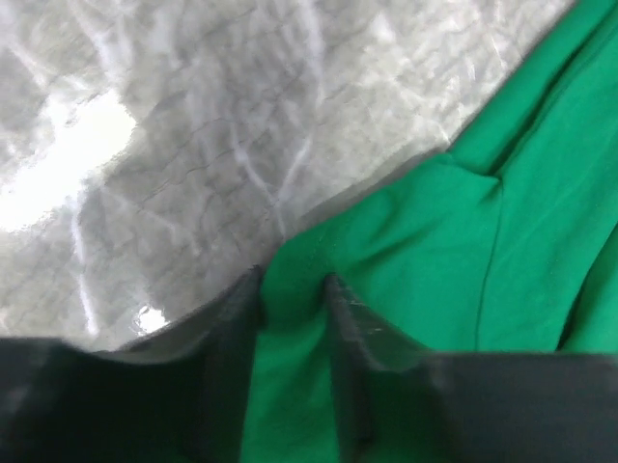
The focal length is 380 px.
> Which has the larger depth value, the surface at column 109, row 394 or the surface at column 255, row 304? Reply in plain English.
the surface at column 255, row 304
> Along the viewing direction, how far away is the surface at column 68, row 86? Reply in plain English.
That's 0.115 meters.
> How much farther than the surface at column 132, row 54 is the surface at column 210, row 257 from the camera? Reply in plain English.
Approximately 0.028 meters.
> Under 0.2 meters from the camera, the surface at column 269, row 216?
yes
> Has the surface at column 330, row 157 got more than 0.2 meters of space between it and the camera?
no
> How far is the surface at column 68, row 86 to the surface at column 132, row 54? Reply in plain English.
That's roughly 0.022 meters.
